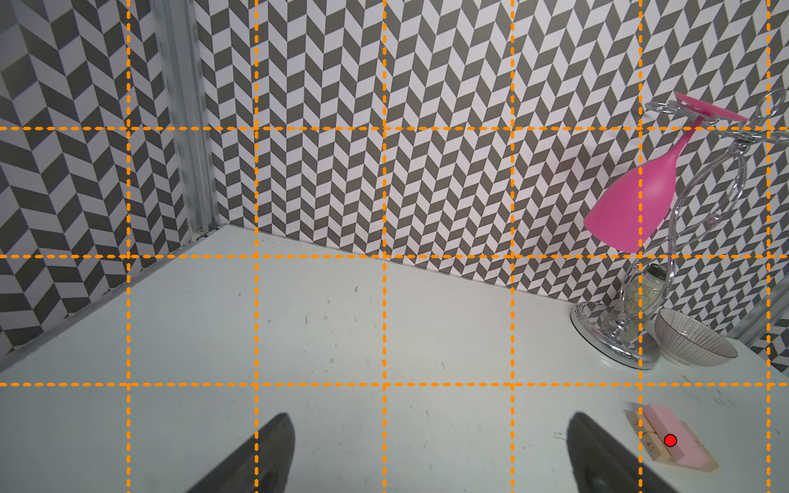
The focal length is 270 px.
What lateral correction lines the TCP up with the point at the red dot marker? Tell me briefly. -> About 0.279 meters right.
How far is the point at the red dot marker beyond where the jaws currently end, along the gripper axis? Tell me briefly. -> Approximately 0.132 meters.
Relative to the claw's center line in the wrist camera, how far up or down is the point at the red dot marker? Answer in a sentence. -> Moving 0.210 meters down aligns it.
